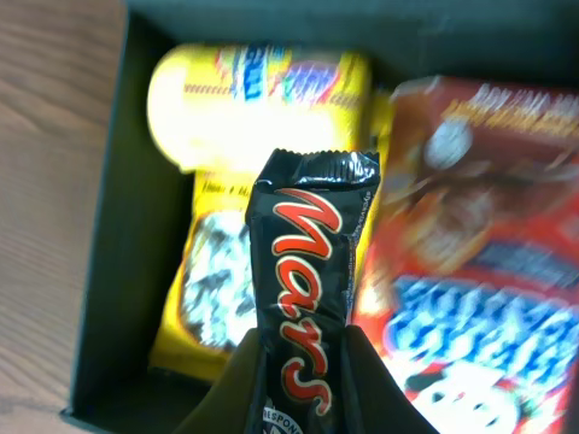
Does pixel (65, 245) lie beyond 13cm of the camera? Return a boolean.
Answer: true
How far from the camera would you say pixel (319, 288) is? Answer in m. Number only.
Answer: 0.076
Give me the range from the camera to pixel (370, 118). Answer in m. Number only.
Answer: 0.160
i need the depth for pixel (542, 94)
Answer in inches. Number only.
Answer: 4.6
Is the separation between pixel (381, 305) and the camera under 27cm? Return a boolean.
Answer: true
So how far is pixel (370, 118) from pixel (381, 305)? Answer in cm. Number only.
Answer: 7.6
